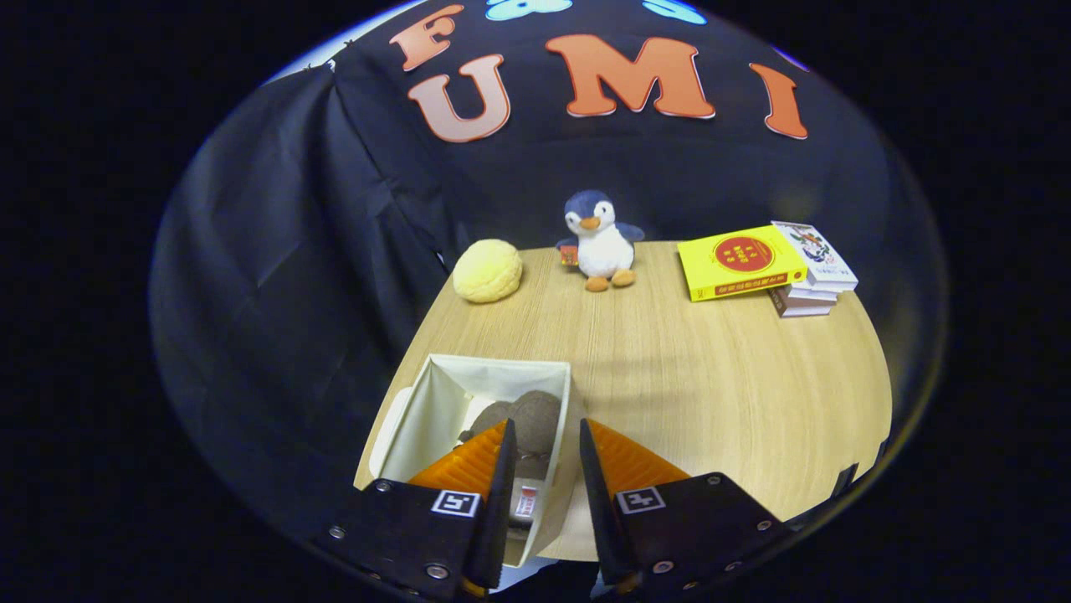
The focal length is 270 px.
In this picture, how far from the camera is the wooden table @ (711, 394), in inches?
approximately 13.9 inches

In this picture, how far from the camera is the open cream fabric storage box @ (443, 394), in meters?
approximately 0.362 meters

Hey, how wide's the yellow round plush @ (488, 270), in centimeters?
approximately 16.0 centimeters

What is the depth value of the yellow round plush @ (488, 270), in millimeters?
approximately 560 millimeters

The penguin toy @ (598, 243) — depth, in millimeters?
approximately 508 millimeters

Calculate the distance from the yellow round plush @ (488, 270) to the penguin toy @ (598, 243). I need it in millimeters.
approximately 234 millimeters

